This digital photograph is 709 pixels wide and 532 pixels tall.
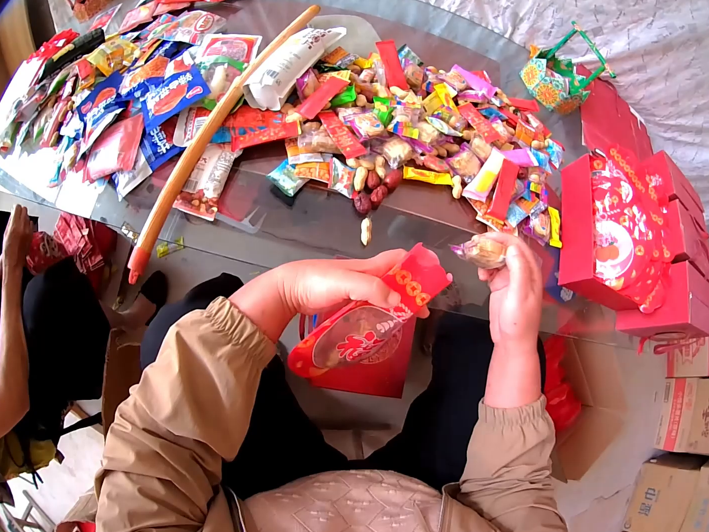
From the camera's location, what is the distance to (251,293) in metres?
0.28

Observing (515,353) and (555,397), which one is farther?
(555,397)

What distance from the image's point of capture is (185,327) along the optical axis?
0.26 metres

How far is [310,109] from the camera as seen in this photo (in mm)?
420

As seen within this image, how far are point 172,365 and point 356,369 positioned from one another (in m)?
0.40

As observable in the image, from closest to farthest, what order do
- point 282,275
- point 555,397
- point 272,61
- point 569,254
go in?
point 282,275 < point 272,61 < point 569,254 < point 555,397

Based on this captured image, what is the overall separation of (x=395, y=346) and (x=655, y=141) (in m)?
1.22

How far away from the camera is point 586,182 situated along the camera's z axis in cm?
43.4

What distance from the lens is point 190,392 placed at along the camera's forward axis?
23.4 centimetres

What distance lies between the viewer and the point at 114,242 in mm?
708

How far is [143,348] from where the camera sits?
30.8cm

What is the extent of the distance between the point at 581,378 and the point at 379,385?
2.229ft

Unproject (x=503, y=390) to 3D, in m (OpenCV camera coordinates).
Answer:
(0.172, 0.147, 0.311)

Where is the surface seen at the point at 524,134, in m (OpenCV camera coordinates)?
(0.332, -0.269, 0.509)

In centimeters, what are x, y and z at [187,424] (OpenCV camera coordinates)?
(-15.2, 13.5, 21.7)

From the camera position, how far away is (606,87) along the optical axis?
2.081ft

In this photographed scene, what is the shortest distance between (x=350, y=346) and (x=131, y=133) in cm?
47.9

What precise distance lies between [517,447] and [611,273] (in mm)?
371

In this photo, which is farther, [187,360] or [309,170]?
[309,170]

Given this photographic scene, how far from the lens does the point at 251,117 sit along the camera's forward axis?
0.43 meters

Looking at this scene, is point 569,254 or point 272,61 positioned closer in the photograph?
point 272,61

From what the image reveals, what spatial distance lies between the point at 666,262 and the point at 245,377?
2.427ft

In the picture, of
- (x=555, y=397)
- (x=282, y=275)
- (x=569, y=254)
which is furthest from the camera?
(x=555, y=397)
